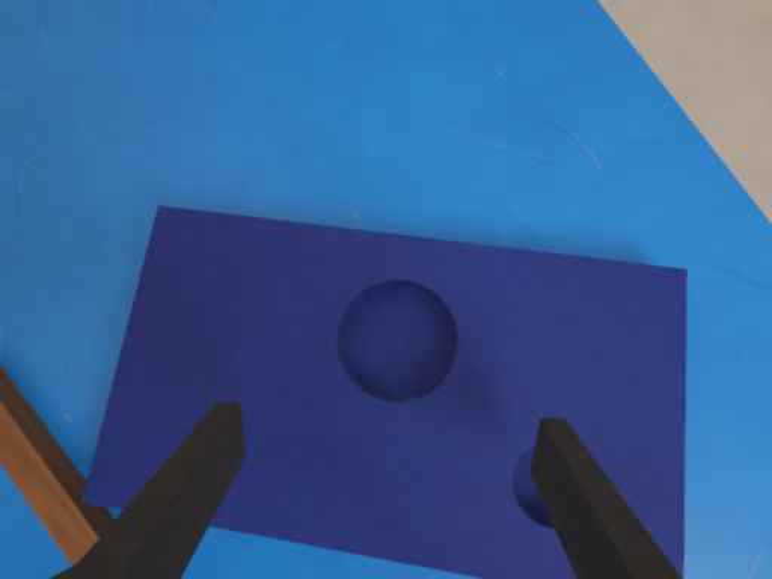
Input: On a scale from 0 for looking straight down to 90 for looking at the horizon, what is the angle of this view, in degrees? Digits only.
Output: 10
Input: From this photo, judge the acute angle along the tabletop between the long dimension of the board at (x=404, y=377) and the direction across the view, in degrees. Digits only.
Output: 8
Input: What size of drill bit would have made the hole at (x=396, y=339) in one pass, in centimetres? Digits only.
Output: 4.2
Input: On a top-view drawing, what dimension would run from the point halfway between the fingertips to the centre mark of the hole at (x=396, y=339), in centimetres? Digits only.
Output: 2.8
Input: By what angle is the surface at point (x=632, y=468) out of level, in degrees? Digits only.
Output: 0
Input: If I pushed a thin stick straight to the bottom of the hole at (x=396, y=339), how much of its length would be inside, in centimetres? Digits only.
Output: 0.9
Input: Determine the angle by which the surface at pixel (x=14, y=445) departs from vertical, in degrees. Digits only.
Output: 90
